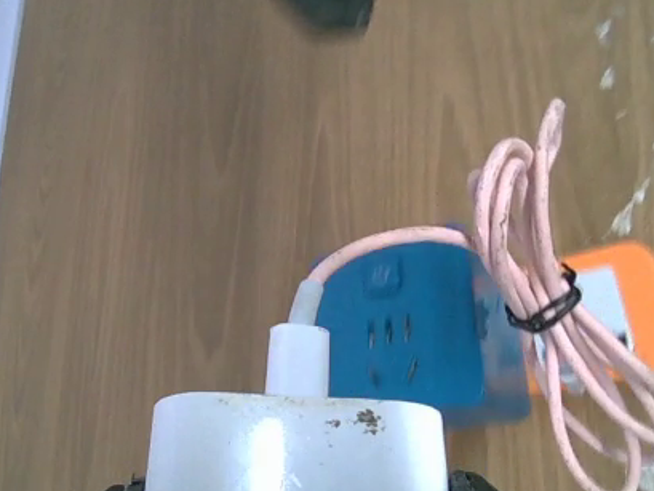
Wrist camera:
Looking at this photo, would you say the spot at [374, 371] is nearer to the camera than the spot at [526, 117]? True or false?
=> true
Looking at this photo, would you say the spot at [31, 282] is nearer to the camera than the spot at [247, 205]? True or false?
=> false
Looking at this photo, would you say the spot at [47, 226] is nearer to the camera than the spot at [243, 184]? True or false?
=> false
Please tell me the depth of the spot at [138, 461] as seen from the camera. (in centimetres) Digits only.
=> 35.4
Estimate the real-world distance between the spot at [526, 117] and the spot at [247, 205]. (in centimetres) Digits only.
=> 15.9
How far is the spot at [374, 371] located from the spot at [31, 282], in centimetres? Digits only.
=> 33.3
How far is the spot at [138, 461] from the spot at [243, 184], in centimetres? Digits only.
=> 17.5
